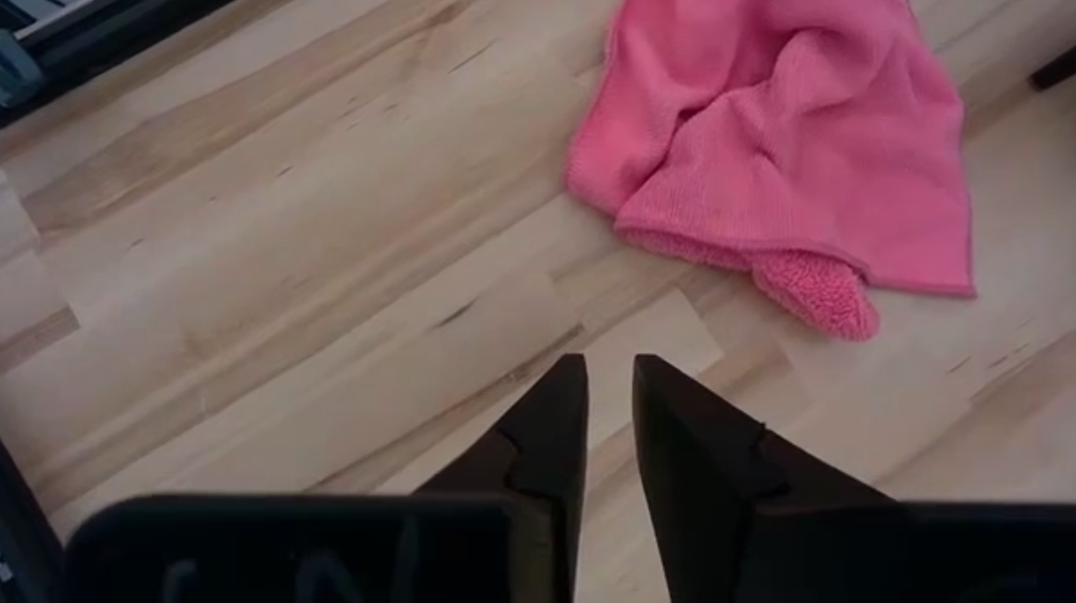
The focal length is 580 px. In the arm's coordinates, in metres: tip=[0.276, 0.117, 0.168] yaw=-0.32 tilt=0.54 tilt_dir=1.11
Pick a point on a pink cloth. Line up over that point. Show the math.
Pink cloth: pixel (766, 148)
Where the gripper would land: (551, 394)
Gap right in the image ≈ 0.099 m
Gap up in the image ≈ 0.113 m
Image right, in the arm's axes = (cos(yaw), sin(yaw)) = (cos(-0.32), sin(-0.32)) = (0.949, -0.315)
Image up, in the arm's axes = (-sin(yaw), cos(yaw)) = (0.315, 0.949)
Move = gap right × image right + gap up × image up = 0.099 × (0.949, -0.315) + 0.113 × (0.315, 0.949) = (0.130, 0.076) m
Target = tip + move = (0.276, 0.117) + (0.130, 0.076) = (0.406, 0.193) m
Distance to move = √(0.130² + 0.076²) = 0.151 m
Lined up already (within 0.02 m)? 0.151 ≥ 0.02, so no
